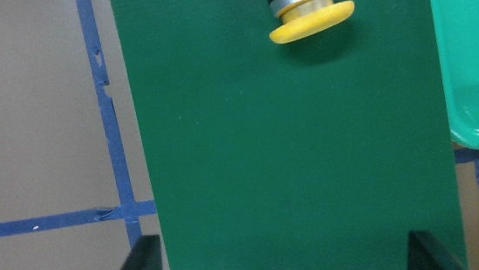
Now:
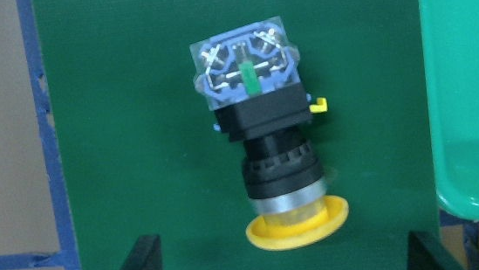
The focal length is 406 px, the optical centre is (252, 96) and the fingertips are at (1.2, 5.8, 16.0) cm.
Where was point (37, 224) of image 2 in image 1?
[100, 182]
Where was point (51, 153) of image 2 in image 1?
[108, 118]
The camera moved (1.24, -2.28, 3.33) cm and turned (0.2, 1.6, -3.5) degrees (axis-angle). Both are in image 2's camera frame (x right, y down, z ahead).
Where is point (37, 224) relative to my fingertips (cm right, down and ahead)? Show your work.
Same point in image 1: (100, 182)
Lens distortion: small
Corrected for the turn = (100, 182) rotated by (-0.2, -1.6, 3.5) degrees = (82, 175)
Shift in y = 175 − 224 = -49 px
Pixels from centre = 175 − 96 = 79 px
Depth = (focal length × move down − pixels from centre × move ahead) / shift = (406 × (-2.28) − 79 × 3.33) / (-49) = (-925.68 − 263.07) / (-49) = -1188.75 / (-49) = 24.3 cm
Right of the camera = (x − centre x) × depth / focal length = (37 − 252) × 24.3 / 406 = -12.9 cm
Down from the camera = (y − centre y) × depth / focal length = (224 − 96) × 24.3 / 406 = 7.7 cm
From the fingertips = (right, down, depth) − fingertips = (-12.9, 7.7, 24.3) − (1.2, 5.8, 16.0) = (-14.1, 1.9, 8.3) cm
Would closing now pinch that exact spot? no
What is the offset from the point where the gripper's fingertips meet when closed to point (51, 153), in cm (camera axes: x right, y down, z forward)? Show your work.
Same point in image 1: (108, 118)
Lens distortion: small
Corrected for the turn = (108, 118) rotated by (-0.2, -1.6, 3.5) degrees = (94, 110)
Shift in x = 94 − 51 = 43 px
Pixels from centre = 94 − 252 = -158 px
Depth = (focal length × move right − pixels from centre × move ahead) / shift = (406 × 1.24 − (-158) × 3.33) / 43 = (503.44 − (-526.14)) / 43 = 1029.58 / 43 = 23.9 cm
Right of the camera = (x − centre x) × depth / focal length = (51 − 252) × 23.9 / 406 = -11.8 cm
Down from the camera = (y − centre y) × depth / focal length = (153 − 96) × 23.9 / 406 = 3.4 cm
From the fingertips = (right, down, depth) − fingertips = (-11.8, 3.4, 23.9) − (1.2, 5.8, 16.0) = (-13.0, -2.4, 7.9) cm
Would closing now pinch that exact spot? no
